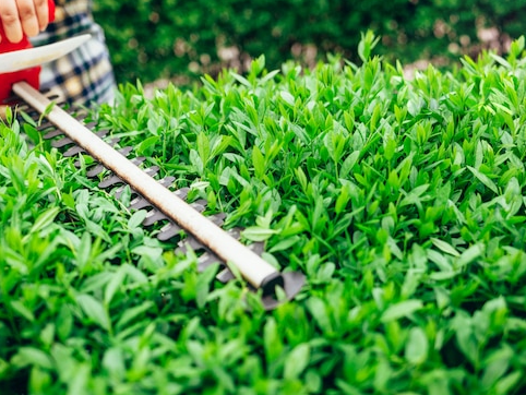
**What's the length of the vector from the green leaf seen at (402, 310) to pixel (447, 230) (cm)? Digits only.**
19.1

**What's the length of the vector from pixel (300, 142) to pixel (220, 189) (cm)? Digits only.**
13.6

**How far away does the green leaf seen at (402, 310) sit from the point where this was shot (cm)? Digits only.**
97.3

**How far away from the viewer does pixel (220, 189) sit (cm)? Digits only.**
117.7

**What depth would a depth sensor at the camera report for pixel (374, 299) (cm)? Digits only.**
100.3

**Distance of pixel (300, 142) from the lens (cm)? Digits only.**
122.5

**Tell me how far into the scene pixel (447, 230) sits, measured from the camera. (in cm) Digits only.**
112.3

